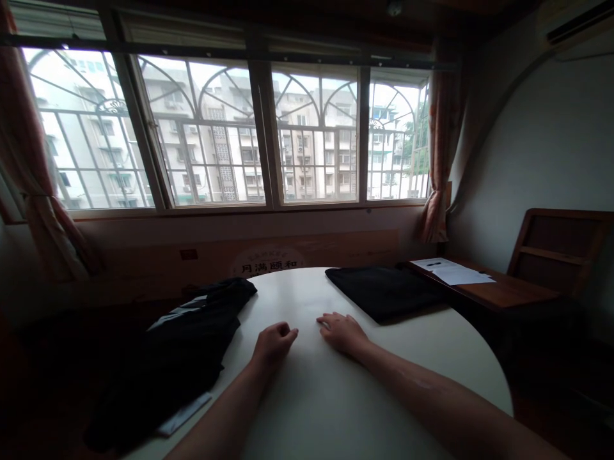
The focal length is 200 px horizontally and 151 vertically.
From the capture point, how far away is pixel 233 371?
40.6 cm

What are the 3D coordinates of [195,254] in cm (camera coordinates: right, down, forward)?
(-80.6, 24.0, 152.6)

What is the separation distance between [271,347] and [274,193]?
1.35 metres

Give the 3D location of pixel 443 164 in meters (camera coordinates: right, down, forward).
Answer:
(1.094, -0.702, 1.584)

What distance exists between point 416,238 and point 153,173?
7.092ft

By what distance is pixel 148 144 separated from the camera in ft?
4.26

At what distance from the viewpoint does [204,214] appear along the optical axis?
1.57m

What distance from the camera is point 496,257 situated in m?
1.40

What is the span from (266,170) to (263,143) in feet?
0.77

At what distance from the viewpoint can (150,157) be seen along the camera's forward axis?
4.317 feet

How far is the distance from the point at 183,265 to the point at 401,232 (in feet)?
6.28

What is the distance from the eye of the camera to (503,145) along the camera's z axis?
1.28 meters

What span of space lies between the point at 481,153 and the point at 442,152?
0.862 ft

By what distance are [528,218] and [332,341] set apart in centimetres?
161.7

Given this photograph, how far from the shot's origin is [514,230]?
127.9 centimetres

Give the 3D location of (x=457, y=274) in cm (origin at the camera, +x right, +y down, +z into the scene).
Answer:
(97.9, 38.4, 127.1)

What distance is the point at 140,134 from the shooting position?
129.7 centimetres

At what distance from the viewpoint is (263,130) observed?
1.41m
